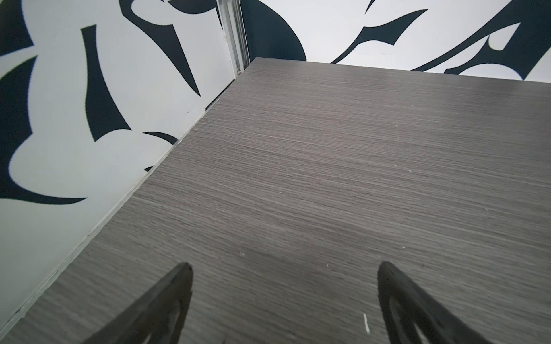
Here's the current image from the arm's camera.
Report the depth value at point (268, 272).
5.9 inches
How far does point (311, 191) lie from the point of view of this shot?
7.8 inches
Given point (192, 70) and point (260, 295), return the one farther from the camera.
Point (192, 70)
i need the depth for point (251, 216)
7.2 inches
